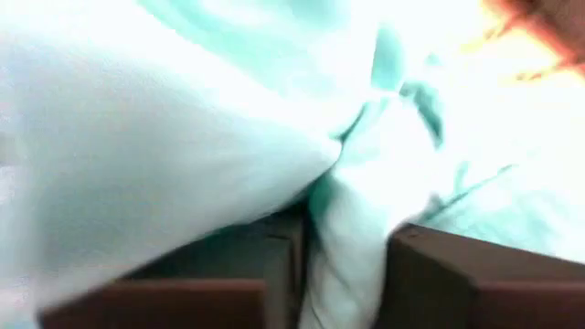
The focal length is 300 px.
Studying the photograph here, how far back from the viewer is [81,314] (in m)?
0.039

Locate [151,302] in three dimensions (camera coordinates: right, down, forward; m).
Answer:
(-0.019, 0.018, 0.040)

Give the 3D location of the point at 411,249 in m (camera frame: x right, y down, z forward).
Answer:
(0.025, 0.017, 0.062)

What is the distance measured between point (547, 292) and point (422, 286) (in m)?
0.020

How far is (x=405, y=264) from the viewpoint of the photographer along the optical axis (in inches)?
2.55

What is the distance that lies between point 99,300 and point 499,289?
0.183ft

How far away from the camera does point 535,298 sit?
0.137 ft

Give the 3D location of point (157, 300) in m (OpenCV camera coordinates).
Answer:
(-0.018, 0.018, 0.039)

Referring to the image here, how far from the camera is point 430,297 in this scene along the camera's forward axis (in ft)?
0.179

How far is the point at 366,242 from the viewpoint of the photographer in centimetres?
7.5

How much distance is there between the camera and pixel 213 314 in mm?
40

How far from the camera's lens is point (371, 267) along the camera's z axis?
7.5cm

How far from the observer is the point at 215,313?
1.57 inches

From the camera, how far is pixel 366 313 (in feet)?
0.250

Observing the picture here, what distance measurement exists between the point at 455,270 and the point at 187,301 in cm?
4.2
